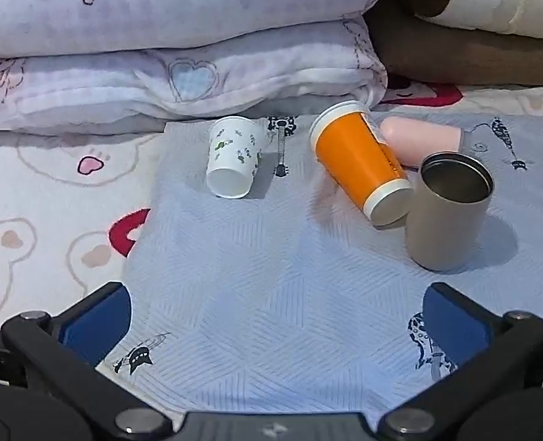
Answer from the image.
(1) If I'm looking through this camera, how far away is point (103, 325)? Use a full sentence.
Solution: Relative to the camera, point (103, 325) sits at a depth of 121 millimeters.
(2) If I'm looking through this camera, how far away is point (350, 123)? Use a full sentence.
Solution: Relative to the camera, point (350, 123) sits at a depth of 508 millimeters.
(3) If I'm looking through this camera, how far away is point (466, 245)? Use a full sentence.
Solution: Relative to the camera, point (466, 245) sits at a depth of 424 millimeters.
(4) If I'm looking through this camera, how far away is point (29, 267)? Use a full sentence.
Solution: Relative to the camera, point (29, 267) sits at a depth of 477 millimeters.
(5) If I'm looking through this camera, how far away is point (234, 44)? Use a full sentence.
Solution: Relative to the camera, point (234, 44) sits at a depth of 590 millimeters.
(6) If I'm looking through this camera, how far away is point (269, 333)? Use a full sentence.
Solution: Relative to the camera, point (269, 333) sits at a depth of 413 millimeters.
